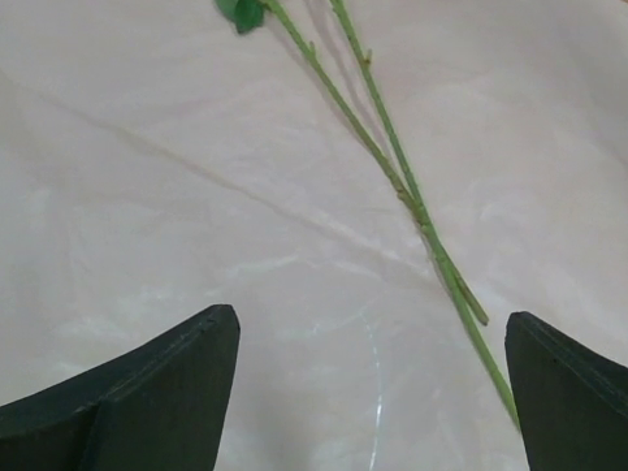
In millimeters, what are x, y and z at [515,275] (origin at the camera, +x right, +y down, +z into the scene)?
(123, 24, 330)

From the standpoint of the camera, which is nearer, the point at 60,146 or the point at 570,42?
the point at 60,146

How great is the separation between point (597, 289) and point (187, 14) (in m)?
0.329

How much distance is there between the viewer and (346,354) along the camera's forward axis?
30.6 centimetres

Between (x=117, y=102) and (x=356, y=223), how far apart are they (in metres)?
0.169

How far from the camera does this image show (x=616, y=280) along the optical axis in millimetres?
331

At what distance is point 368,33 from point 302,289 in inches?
7.98

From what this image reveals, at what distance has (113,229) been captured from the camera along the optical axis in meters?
0.329

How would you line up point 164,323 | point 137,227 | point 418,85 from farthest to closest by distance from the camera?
point 418,85, point 137,227, point 164,323

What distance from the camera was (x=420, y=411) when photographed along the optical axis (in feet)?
0.965

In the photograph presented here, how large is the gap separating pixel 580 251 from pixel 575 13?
0.189 meters

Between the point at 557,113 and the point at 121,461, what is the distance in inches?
14.63

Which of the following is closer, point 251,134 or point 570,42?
point 251,134

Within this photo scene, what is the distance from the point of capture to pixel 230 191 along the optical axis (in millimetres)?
344

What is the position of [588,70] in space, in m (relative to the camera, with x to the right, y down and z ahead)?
(0.197, -0.118, 0.387)

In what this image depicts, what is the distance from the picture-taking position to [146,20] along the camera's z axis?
39.8cm

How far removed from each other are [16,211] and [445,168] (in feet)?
0.833

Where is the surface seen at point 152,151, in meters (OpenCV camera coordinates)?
(-0.097, -0.051, 0.353)

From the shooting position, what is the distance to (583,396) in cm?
8.9

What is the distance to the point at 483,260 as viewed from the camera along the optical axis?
33.3 cm

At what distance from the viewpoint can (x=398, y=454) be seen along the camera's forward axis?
0.932 ft

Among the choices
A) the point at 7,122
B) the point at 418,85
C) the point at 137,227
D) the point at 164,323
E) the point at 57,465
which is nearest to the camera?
the point at 57,465

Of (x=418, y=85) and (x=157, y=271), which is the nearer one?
(x=157, y=271)
